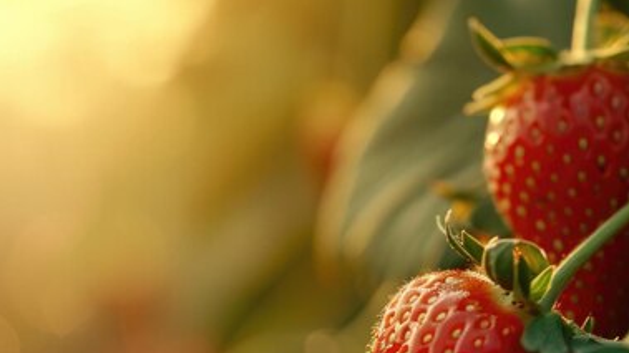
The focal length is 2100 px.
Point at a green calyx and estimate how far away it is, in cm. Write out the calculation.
Pixel: (507, 262)
Edges: (445, 231), (546, 284)
Apparent size = √((546 − 445)² + (284 − 231)²) = 114 px
Physical size ≈ 1.6 cm
Distance = focal length × physical size ÷ apparent size = 2100 × 1.6 ÷ 114 = 29.5 cm
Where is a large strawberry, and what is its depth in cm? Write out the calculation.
Pixel: (578, 154)
Edges: (585, 15), (604, 333)
Apparent size = √((604 − 585)² + (333 − 15)²) = 319 px
Physical size ≈ 4.8 cm
Distance = focal length × physical size ÷ apparent size = 2100 × 4.8 ÷ 319 = 31.6 cm
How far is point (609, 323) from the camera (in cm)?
30.9
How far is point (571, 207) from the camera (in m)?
0.316
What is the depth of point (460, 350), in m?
0.287
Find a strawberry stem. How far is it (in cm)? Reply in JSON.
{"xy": [593, 246], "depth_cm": 28.2}
